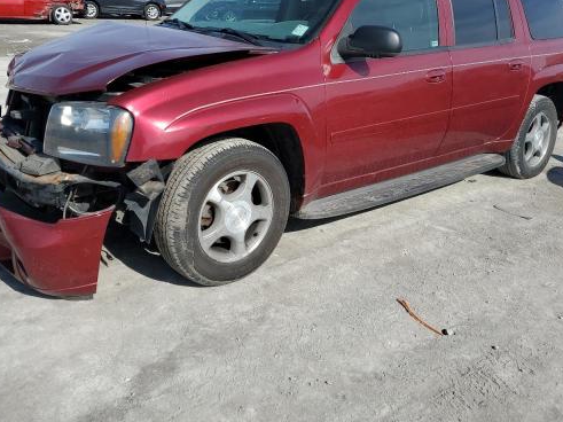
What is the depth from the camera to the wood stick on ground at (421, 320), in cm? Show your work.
Edges: (396, 298), (447, 335)
Real size across the line of sight ≈ 33.3 cm
Size in pixels = √((447 − 396)² + (335 − 298)²) = 63 px
Focal length ≈ 590 px
Depth = focal length × real size ÷ size in pixels = 590 × 33.3 ÷ 63 = 311.9 cm
